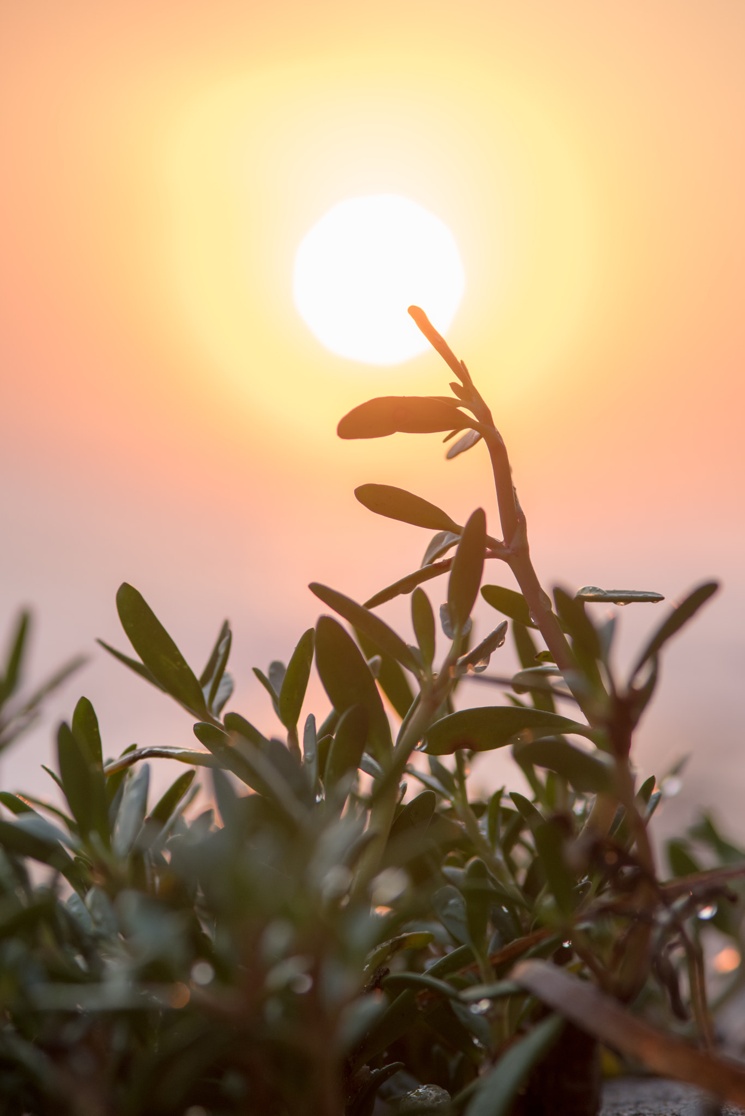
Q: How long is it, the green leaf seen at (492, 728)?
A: 3.0 centimeters
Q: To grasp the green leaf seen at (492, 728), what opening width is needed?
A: 0.8 centimeters
